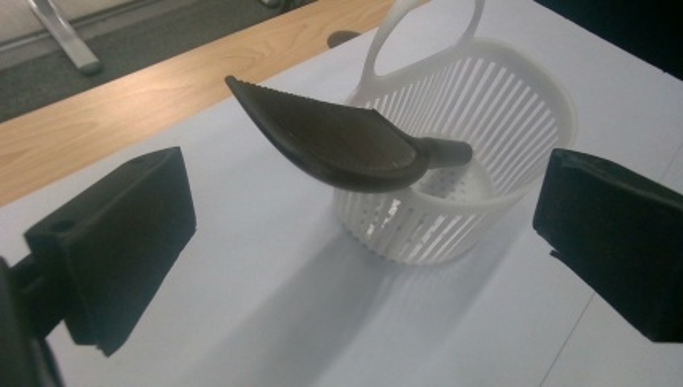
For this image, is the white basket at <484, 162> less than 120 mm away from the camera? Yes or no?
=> No.
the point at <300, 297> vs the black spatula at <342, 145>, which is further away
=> The point at <300, 297> is the more distant one.
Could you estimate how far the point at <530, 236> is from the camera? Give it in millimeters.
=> Looks like 256 mm.
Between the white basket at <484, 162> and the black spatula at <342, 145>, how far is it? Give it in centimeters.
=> Roughly 18.0 cm in a straight line.
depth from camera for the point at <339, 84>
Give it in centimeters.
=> The point at <339, 84> sits about 32.0 cm away.
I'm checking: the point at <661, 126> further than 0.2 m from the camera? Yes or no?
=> Yes.
